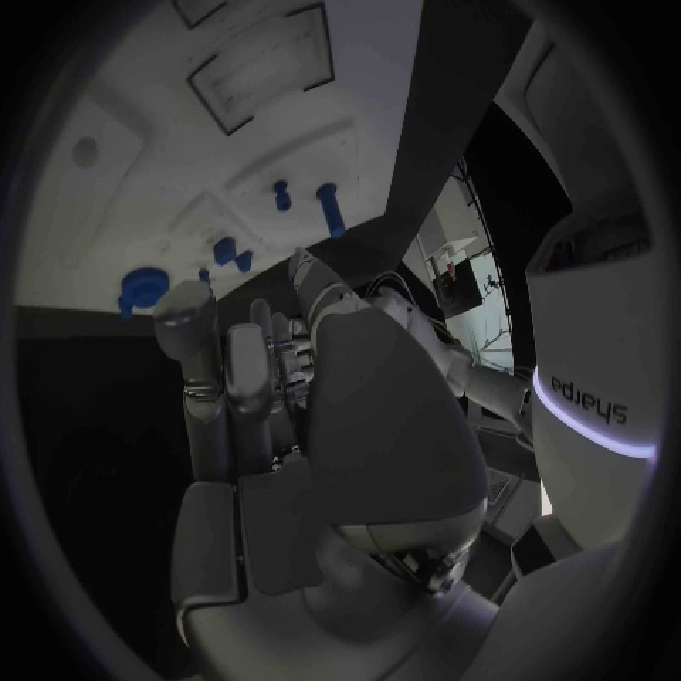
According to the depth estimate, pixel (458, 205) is 134 cm from the camera.
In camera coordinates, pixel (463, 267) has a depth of 143 cm.
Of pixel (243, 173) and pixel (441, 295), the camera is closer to pixel (243, 173).
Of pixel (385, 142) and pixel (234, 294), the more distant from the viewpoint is pixel (234, 294).
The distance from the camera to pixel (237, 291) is 30 cm.
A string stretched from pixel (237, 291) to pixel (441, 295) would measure 175 cm.
